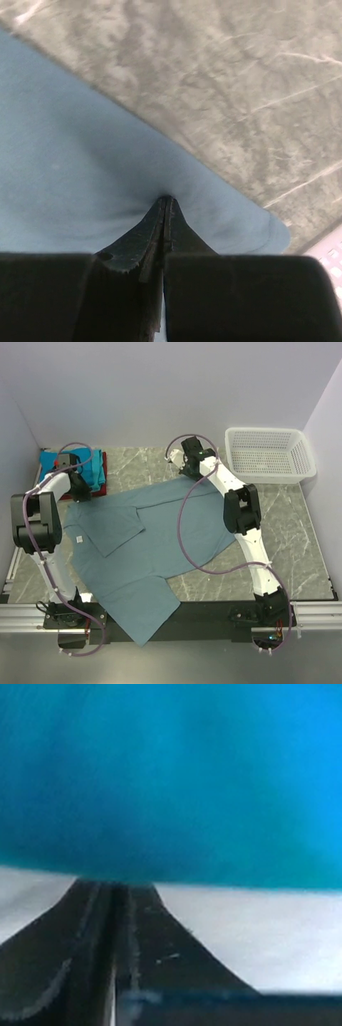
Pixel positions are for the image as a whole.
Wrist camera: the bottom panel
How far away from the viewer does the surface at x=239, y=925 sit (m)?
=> Approximately 0.179 metres
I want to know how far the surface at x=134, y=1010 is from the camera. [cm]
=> Approximately 3.5 centimetres
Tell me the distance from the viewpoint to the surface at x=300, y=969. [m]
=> Approximately 0.189 metres
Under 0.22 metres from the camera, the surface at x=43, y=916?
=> Yes
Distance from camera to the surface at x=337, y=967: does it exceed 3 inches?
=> Yes
